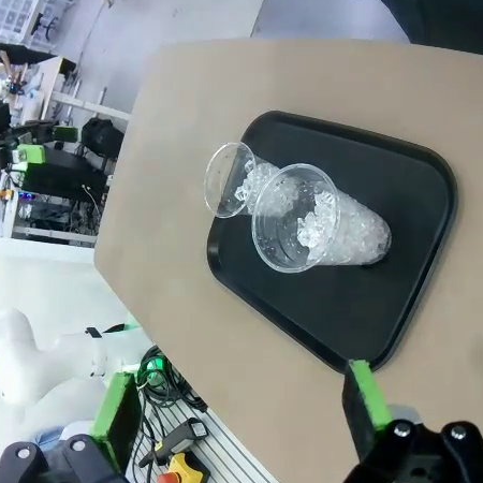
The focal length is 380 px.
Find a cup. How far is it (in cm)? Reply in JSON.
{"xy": [308, 223], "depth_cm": 36.3}
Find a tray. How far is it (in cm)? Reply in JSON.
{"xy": [346, 311], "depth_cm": 42.5}
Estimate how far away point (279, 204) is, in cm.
33.5
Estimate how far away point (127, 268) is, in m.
0.826
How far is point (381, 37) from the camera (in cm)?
127.1
